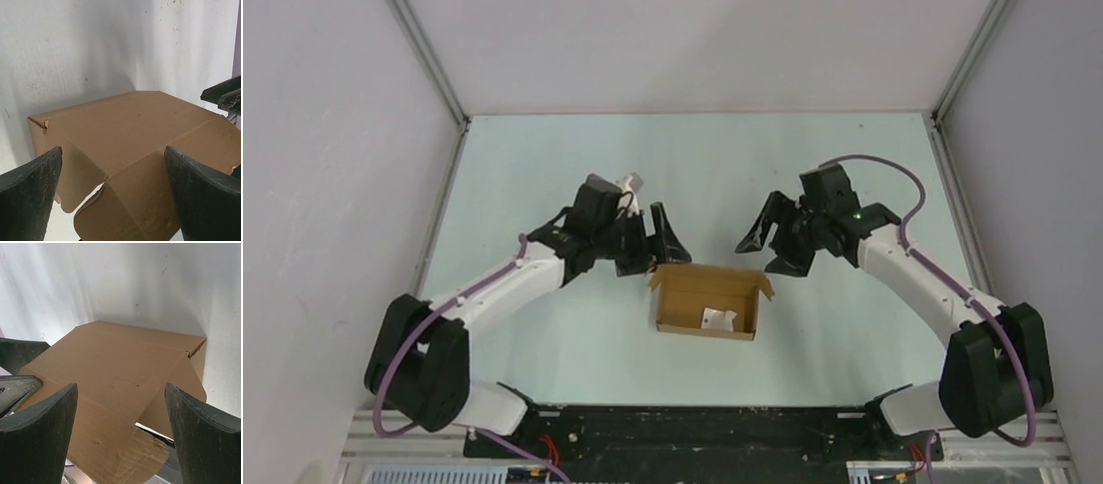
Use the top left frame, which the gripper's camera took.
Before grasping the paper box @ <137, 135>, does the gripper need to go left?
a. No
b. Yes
a

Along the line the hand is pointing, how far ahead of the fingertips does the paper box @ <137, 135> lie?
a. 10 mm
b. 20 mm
b

